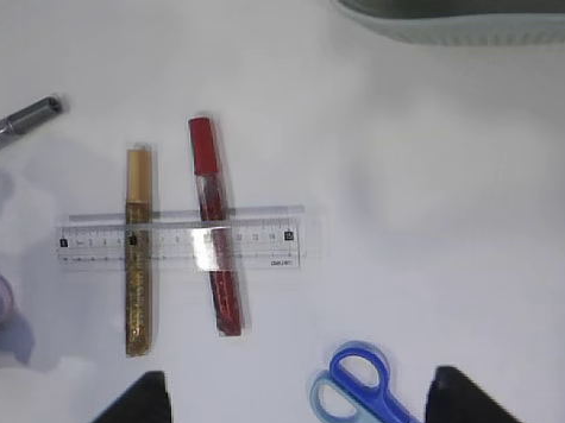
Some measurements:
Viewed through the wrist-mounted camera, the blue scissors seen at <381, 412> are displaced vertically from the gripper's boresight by 14.1cm down.
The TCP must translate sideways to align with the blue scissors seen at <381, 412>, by 5.2cm to the right.
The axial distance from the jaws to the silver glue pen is 28.8cm.
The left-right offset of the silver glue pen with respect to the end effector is 18.2cm to the left.
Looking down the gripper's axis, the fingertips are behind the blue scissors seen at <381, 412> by 16.5cm.
